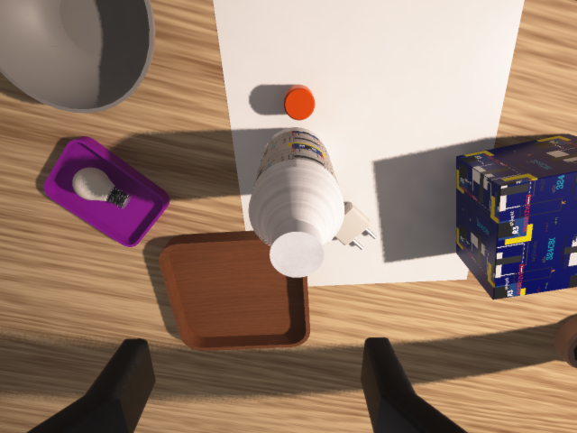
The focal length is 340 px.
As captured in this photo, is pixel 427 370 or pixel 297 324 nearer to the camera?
pixel 297 324

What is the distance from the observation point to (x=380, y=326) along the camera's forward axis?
1.444 feet

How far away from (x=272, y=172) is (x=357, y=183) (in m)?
0.155

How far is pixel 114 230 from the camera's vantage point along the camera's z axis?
0.378m

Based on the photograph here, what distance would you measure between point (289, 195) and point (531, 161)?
0.227 meters

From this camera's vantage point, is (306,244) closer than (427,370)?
Yes

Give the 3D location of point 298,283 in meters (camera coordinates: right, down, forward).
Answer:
(0.012, 0.081, 0.407)

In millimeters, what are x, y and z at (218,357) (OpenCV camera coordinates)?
(-97, 196, 471)

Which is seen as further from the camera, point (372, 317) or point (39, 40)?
point (372, 317)

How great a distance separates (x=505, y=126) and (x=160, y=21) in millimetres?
329

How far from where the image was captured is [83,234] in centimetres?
38.5

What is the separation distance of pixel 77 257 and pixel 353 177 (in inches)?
13.10

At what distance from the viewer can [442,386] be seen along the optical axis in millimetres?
491

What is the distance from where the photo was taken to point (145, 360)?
0.359ft

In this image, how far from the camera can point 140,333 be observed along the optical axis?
452 millimetres

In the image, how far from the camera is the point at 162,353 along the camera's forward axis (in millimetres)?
468

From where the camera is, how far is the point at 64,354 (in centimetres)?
47.3
